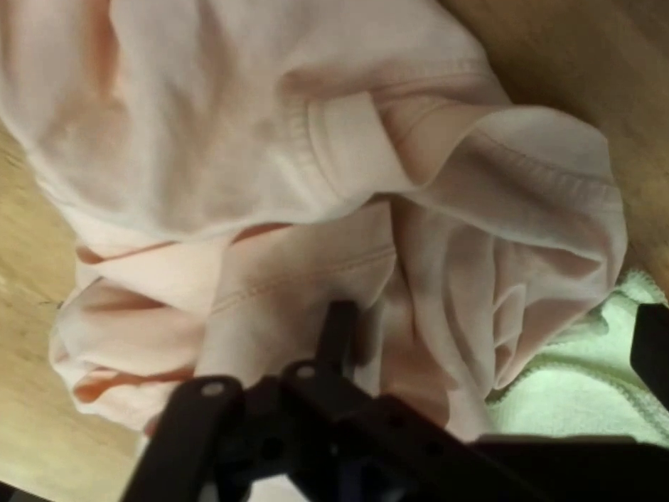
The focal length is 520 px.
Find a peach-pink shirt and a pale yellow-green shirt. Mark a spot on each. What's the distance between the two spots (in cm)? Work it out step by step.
Peach-pink shirt: at (281, 203), depth ≈ 12.8 cm
Pale yellow-green shirt: at (579, 397), depth ≈ 19.9 cm
Difference across the image ≈ 11.9 cm
Depth difference = 19.9 - 12.8 = 7.1 cm
Distance = √(difference across the image² + depth difference²) = √(11.9² + 7.1²) = 13.9 cm
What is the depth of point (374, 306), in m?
0.148
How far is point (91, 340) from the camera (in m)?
0.171
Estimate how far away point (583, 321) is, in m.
0.187
